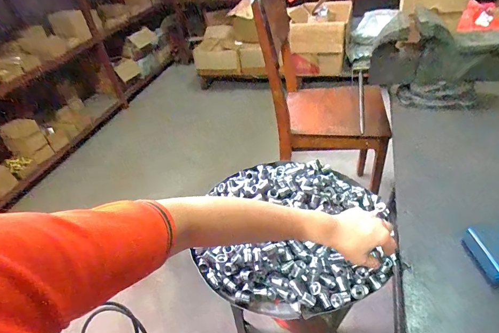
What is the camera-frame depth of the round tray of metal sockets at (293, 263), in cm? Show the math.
Edge pixels: (190, 254), (396, 254)
Actual span across the view ≈ 38.0 cm
Apparent span = 396 - 190 = 206 px
Focal length ≈ 310 px
Distance from the camera = focal length × actual span / apparent span = 310 × 38.0 / 206 = 57.2 cm
